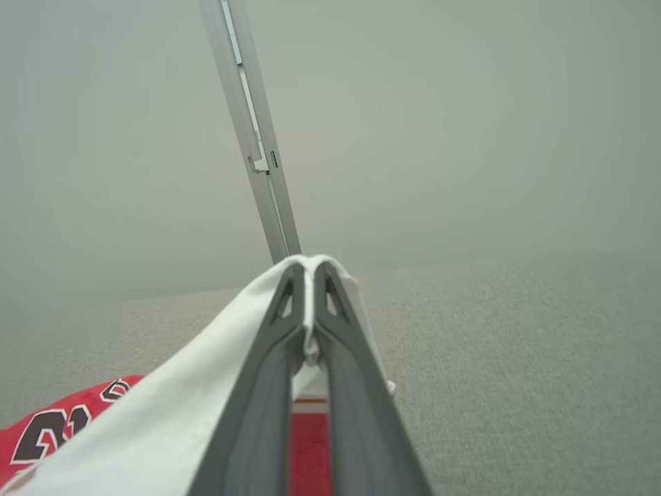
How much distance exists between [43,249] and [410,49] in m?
0.99

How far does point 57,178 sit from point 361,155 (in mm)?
702

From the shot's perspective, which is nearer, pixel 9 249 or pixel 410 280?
pixel 410 280

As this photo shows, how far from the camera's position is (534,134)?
0.66m

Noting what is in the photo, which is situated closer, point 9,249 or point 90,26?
point 90,26

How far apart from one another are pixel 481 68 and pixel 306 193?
0.39 m

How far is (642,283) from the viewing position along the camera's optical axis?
37.0cm

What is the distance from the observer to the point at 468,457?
227mm

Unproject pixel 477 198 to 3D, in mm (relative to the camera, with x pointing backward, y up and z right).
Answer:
(-714, 101, 295)

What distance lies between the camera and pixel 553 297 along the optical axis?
0.36m

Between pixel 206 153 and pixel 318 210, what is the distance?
26.7cm

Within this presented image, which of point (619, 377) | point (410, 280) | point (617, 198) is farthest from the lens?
point (617, 198)

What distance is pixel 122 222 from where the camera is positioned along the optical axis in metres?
0.77

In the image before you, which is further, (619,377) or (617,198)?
(617,198)

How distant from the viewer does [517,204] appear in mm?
715

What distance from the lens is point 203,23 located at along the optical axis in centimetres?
59.0

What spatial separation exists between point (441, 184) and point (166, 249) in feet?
2.11

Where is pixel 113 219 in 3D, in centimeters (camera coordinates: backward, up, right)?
(-77.0, 6.9, -52.1)

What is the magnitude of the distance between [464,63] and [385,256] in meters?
0.40

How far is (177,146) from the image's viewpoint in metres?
0.69

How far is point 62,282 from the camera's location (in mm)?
859

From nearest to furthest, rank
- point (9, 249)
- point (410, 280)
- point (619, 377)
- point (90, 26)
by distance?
point (619, 377) → point (410, 280) → point (90, 26) → point (9, 249)

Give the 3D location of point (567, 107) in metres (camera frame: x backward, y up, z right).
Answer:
(-0.634, 0.251, 0.421)
